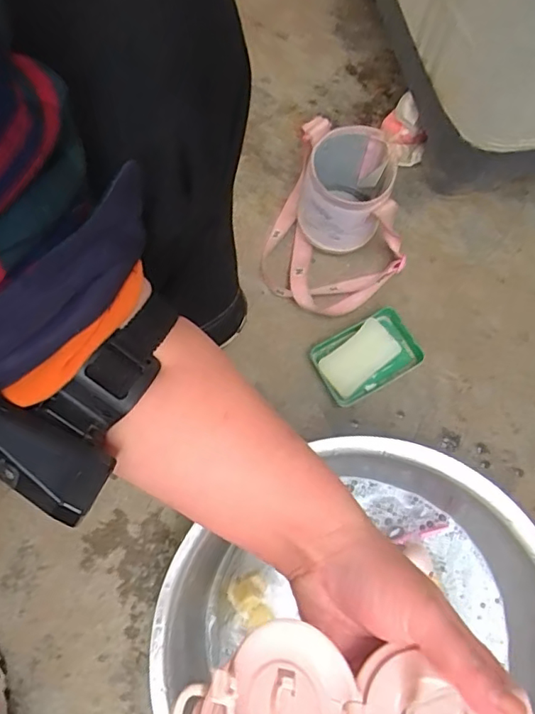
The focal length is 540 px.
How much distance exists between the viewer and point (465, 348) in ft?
2.093

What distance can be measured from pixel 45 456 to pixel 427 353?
0.489 metres

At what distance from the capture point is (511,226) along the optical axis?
679 mm

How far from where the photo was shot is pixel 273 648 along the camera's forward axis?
24.3cm

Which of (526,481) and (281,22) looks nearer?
(526,481)

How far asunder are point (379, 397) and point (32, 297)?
463mm

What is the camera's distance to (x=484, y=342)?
2.103 feet

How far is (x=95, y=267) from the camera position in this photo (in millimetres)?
242

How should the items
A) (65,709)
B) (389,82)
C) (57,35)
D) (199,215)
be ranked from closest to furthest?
(57,35) < (199,215) < (65,709) < (389,82)

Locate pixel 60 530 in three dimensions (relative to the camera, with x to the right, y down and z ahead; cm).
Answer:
(-23.3, 19.5, 61.1)

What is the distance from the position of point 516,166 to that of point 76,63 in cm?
46.6

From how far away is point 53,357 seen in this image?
0.795 ft

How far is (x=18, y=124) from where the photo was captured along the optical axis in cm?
19.0

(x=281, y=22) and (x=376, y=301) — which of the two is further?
(x=281, y=22)

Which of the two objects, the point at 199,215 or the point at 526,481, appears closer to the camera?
the point at 199,215

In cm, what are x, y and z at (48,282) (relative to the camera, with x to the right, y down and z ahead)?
(-9.0, -3.1, 22.3)

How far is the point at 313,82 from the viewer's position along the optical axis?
0.716 m

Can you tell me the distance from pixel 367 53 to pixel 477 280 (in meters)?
0.344

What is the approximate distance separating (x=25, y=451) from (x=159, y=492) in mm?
72

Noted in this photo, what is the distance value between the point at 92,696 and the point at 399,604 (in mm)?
461

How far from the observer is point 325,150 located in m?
0.617

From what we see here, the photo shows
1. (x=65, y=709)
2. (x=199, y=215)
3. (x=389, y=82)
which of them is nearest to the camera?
(x=199, y=215)

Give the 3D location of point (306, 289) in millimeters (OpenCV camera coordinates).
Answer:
(45, -78, 627)
